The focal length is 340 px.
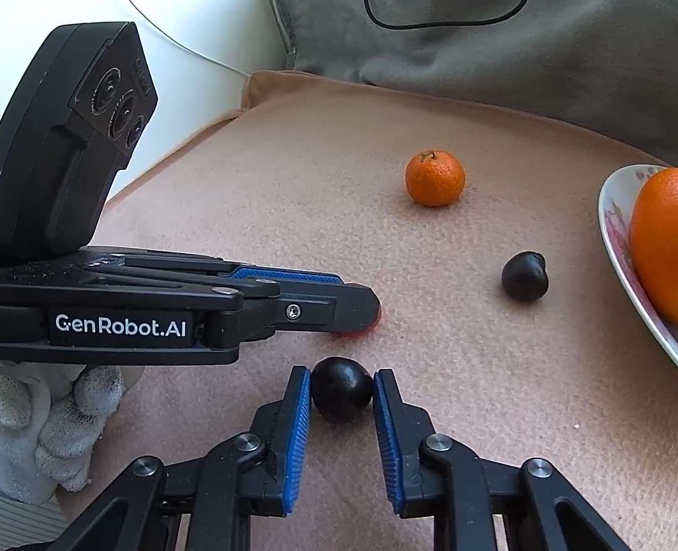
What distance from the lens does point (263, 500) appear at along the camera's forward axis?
6.1 centimetres

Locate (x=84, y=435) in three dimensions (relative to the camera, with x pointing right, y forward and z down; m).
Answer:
(-0.104, 0.096, 0.063)

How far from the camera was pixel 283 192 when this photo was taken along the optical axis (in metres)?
0.25

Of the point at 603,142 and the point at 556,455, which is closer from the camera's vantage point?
the point at 556,455

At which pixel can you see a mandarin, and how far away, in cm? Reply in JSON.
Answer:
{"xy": [435, 177], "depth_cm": 18.5}

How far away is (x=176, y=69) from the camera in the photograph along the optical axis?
1.058 ft

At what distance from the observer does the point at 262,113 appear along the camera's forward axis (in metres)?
0.39

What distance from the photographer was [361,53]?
0.33 metres

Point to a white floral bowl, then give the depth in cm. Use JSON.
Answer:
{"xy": [610, 221], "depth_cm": 12.8}

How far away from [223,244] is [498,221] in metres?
0.18

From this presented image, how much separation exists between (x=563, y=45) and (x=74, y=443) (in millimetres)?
365

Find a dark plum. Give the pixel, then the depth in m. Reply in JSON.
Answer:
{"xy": [342, 397], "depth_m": 0.112}

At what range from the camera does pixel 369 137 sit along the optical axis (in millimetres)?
281

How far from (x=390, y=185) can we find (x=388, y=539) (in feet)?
0.67

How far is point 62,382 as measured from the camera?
9.0 centimetres

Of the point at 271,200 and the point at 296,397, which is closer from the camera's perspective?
the point at 296,397

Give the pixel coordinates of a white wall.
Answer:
(35, 13)

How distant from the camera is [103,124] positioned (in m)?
0.09

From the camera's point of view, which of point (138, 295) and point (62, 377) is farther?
point (62, 377)

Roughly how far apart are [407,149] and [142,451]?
270 millimetres

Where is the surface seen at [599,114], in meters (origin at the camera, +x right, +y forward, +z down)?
(0.201, 0.181, -0.128)
